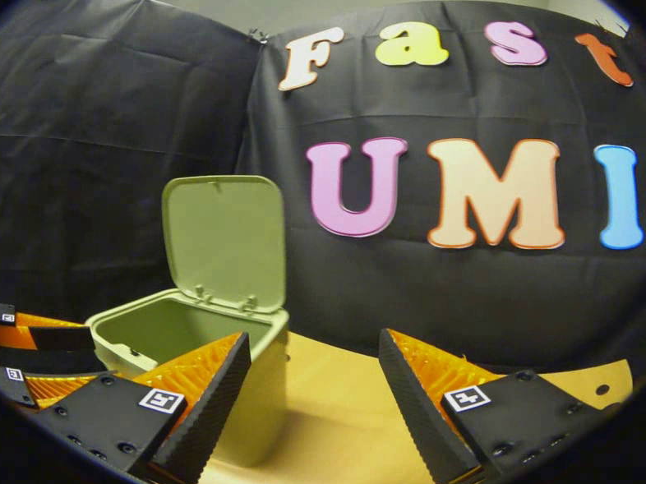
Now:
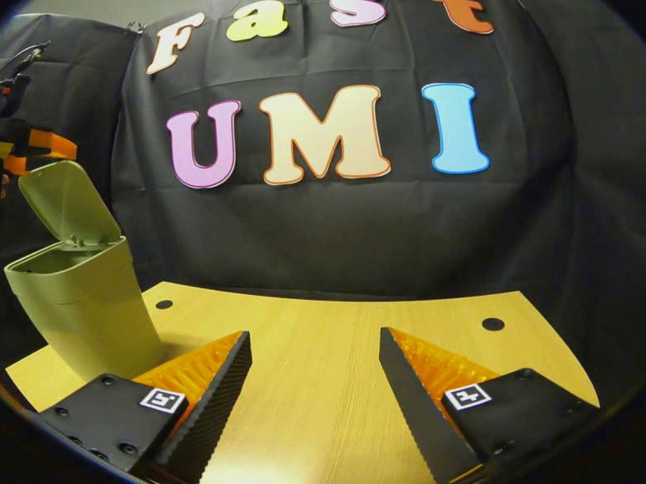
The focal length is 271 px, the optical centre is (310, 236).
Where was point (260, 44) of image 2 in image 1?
[419, 74]
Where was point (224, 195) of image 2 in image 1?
[372, 247]
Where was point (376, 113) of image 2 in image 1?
[555, 175]
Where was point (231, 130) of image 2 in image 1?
[392, 173]
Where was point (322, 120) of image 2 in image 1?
[500, 177]
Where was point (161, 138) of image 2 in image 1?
[297, 168]
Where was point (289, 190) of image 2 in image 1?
[453, 254]
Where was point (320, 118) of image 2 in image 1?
[499, 175]
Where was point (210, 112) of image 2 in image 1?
[367, 148]
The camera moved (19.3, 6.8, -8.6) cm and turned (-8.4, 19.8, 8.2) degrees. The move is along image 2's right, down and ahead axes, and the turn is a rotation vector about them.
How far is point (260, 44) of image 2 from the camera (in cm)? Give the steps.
Match in image 1: (419, 74)
Lens distortion: too large to triangulate
Estimated depth ≈ 68.8 cm
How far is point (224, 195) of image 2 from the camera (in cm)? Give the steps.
Match in image 1: (372, 247)
Lens distortion: too large to triangulate
Estimated depth ≈ 81.4 cm
